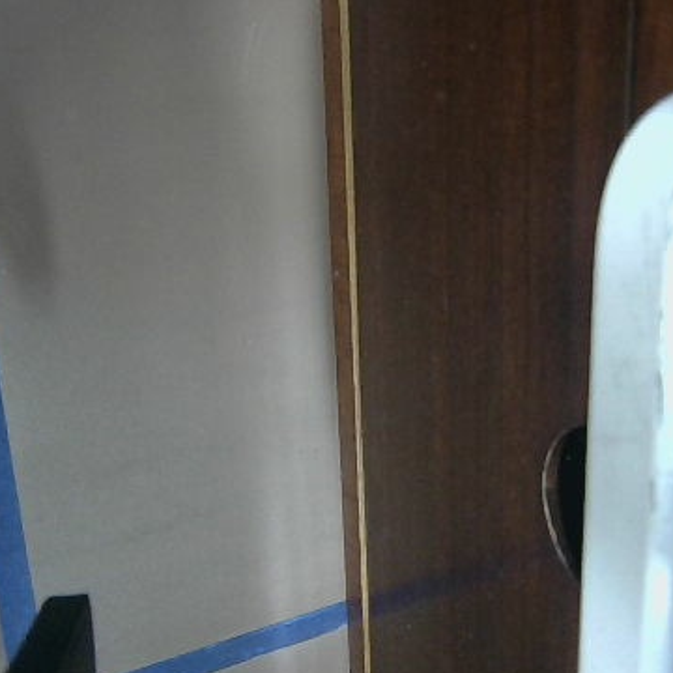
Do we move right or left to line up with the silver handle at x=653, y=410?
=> right
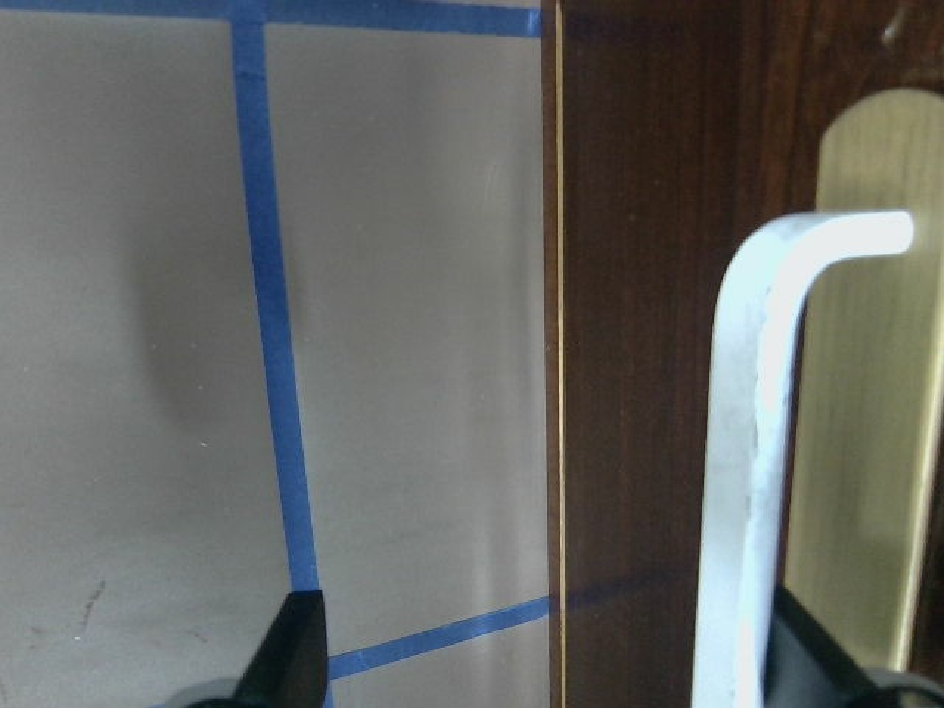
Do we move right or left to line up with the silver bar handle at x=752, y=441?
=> right
